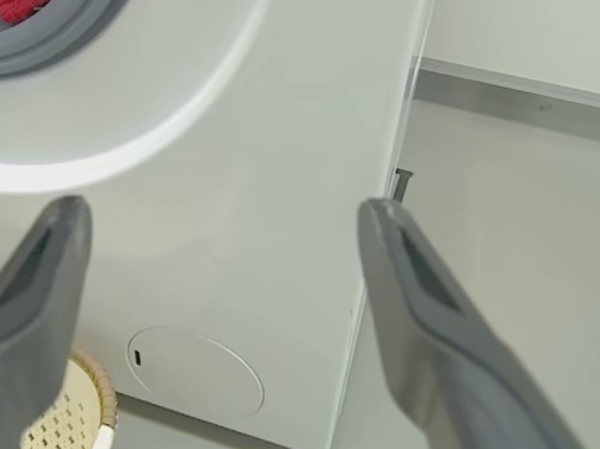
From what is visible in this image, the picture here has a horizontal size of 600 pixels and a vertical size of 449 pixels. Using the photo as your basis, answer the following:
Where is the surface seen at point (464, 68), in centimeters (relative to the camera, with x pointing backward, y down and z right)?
(-91.8, -20.4, 21.3)

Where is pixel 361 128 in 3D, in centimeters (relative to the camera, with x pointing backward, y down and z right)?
(-33.5, -4.6, 2.9)

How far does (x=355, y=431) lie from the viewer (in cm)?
58.5

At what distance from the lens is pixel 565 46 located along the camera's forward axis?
0.87 m

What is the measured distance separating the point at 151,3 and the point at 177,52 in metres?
0.03

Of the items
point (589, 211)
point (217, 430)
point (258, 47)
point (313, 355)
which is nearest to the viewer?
point (258, 47)

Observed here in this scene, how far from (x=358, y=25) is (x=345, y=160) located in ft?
0.24

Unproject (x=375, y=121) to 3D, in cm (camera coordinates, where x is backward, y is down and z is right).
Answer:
(-33.1, -4.9, 3.5)

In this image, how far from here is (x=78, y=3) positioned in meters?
0.34

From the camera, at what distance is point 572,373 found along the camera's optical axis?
0.66 metres

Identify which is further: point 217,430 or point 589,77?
point 589,77

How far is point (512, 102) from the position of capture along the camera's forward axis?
1.01 metres

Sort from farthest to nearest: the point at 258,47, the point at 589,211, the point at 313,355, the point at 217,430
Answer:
the point at 589,211
the point at 217,430
the point at 313,355
the point at 258,47

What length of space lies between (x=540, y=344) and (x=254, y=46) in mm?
478

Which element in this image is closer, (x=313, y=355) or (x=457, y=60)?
(x=313, y=355)

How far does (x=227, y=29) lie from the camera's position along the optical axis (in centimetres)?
32.6

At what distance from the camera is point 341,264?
15.62 inches

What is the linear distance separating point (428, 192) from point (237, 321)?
442 mm

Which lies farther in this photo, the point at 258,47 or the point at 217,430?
the point at 217,430

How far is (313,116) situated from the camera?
0.34 m

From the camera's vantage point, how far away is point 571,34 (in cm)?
85.6

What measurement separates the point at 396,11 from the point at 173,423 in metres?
0.40

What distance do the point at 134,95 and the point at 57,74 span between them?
0.05 m
